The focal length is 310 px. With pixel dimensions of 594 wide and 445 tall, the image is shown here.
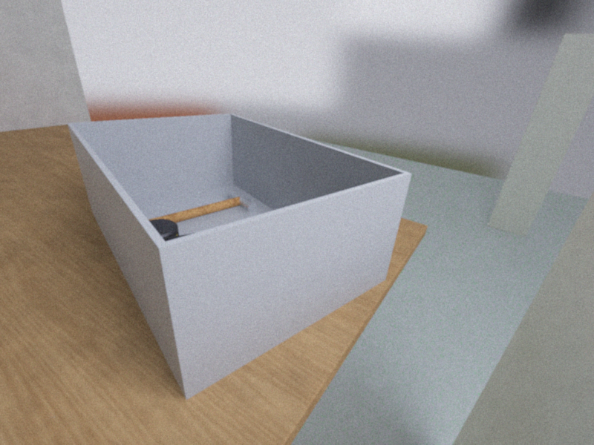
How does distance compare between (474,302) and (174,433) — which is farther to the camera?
(474,302)

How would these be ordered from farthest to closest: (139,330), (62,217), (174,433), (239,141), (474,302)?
1. (474,302)
2. (239,141)
3. (62,217)
4. (139,330)
5. (174,433)

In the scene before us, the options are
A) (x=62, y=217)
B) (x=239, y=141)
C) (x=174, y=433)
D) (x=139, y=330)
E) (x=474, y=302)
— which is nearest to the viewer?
(x=174, y=433)

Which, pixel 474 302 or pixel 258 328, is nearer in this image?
pixel 258 328

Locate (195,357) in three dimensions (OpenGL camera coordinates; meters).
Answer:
(-0.117, -0.155, -0.354)

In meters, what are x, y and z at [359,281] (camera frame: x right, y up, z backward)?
(0.110, -0.104, -0.539)

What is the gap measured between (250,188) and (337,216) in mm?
538

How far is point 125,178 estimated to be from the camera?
78.1cm

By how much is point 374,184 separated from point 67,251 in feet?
2.028

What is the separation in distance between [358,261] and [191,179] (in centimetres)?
59.5

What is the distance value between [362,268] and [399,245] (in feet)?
0.773

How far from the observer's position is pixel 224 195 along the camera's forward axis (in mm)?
912

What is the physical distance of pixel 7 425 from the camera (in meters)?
0.338

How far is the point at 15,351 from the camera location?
41.7 centimetres

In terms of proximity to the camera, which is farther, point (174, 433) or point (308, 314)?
point (308, 314)

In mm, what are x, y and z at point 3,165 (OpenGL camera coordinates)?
(-984, 193, -1029)

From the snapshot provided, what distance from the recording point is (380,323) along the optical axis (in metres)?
1.772

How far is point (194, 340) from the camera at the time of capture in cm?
34.2

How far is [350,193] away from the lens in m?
0.418

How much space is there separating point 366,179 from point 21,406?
57.5 centimetres

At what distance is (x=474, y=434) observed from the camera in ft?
2.732

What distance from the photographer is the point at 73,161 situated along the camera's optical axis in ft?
3.618

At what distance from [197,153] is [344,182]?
476 millimetres
